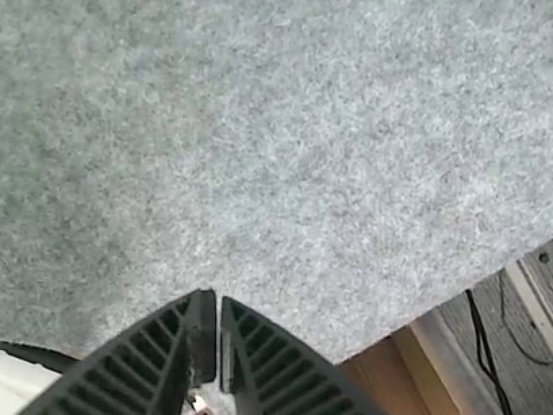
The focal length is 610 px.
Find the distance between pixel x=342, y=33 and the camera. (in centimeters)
21.9
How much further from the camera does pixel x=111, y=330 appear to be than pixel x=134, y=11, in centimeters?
3.9
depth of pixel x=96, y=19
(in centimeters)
20.9
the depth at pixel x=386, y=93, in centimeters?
22.7
